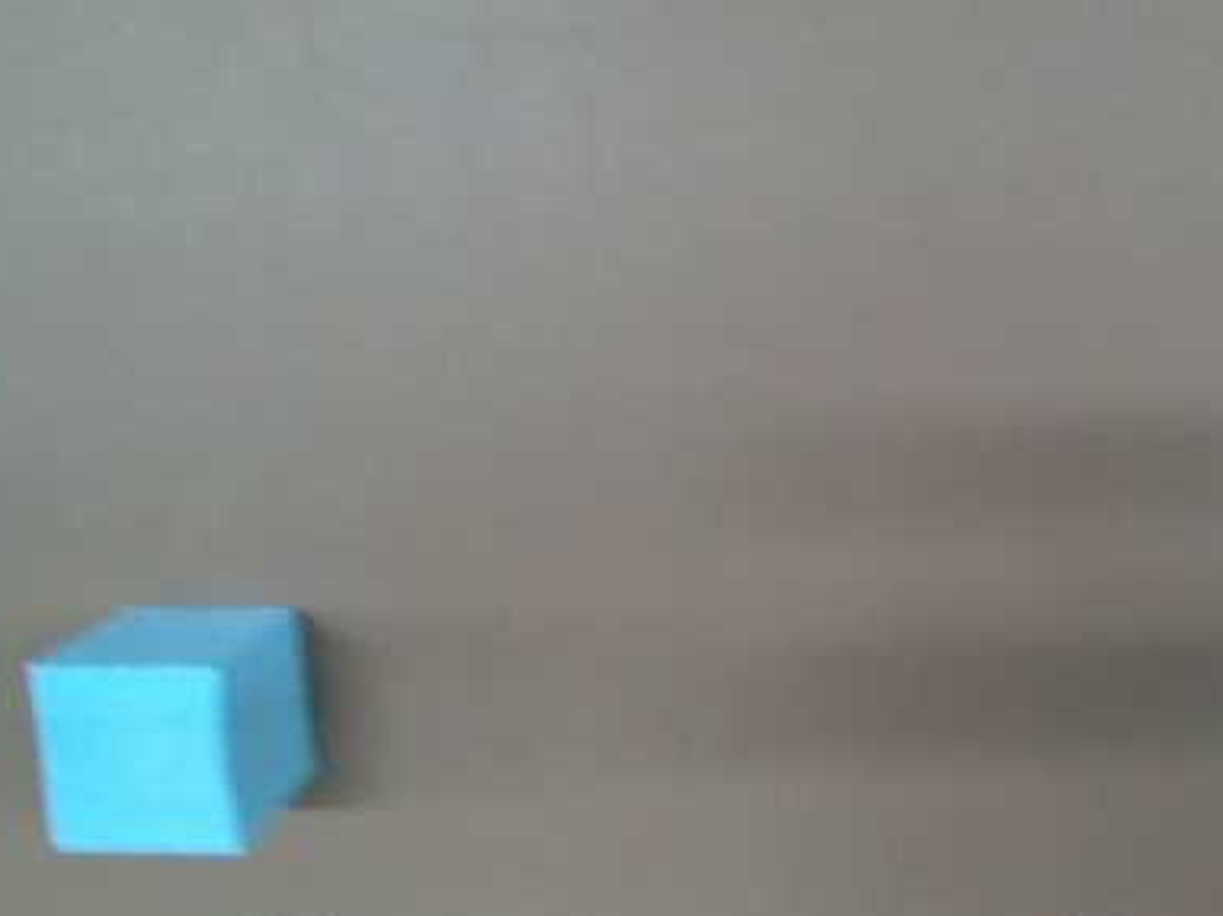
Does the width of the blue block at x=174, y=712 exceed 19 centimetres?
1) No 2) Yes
1
